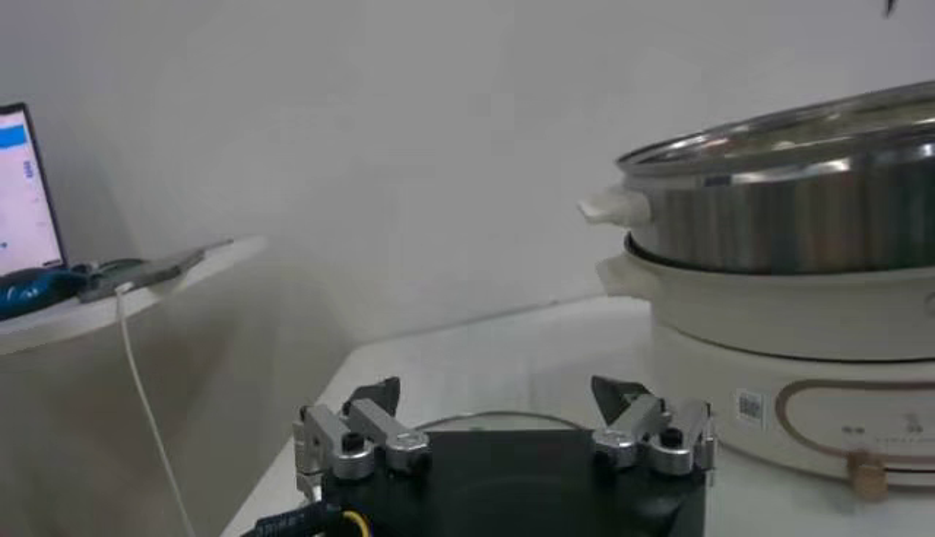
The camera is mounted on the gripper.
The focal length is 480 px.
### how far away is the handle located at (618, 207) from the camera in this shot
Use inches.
14.1 inches.

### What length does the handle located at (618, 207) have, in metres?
0.056 metres.

